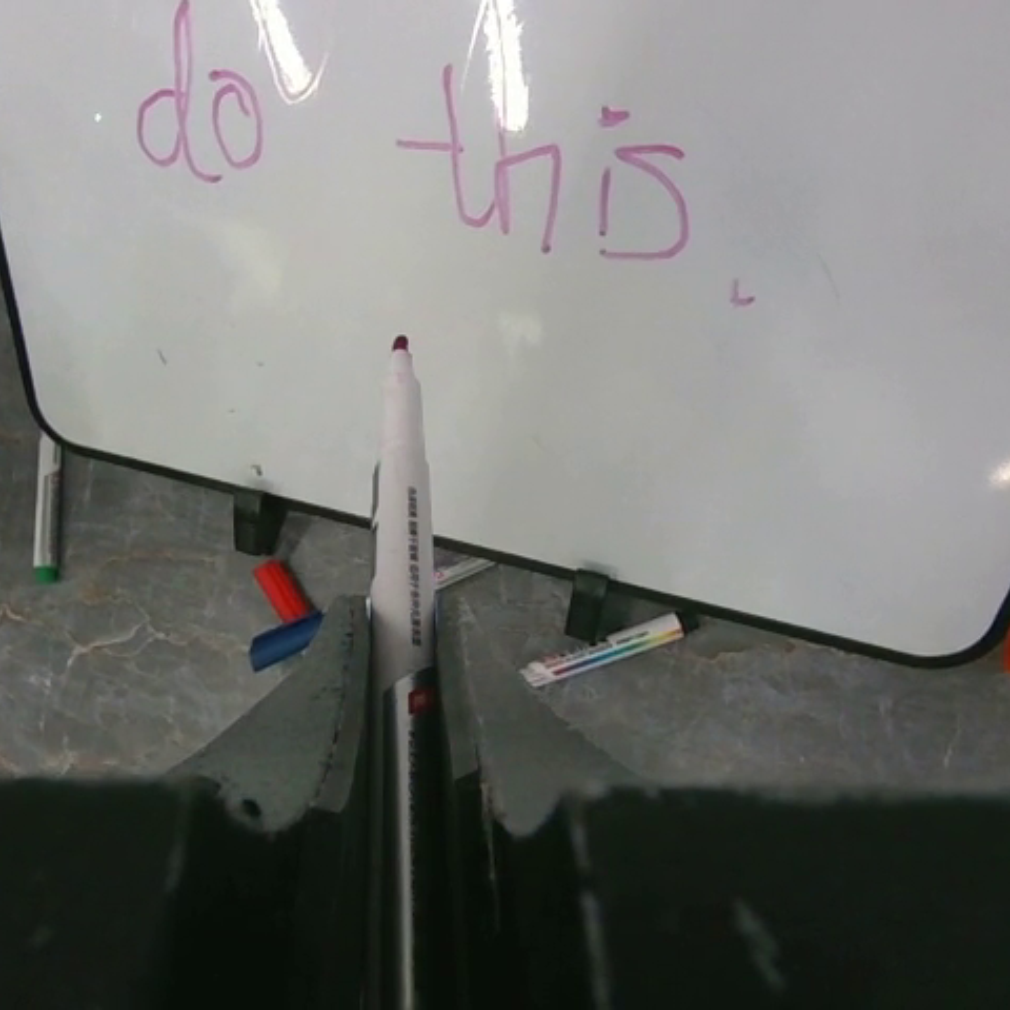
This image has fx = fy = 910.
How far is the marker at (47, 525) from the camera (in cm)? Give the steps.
True size ≈ 7.2 cm
Opposite edges: (46, 581), (49, 438)
Size in pixels = √((49 − 46)² + (581 − 438)²) = 143 px
Depth = focal length × true size ÷ size in pixels = 910 × 7.2 ÷ 143 = 45.8 cm
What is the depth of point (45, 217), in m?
0.374
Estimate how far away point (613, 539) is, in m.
0.354
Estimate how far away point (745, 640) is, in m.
0.373
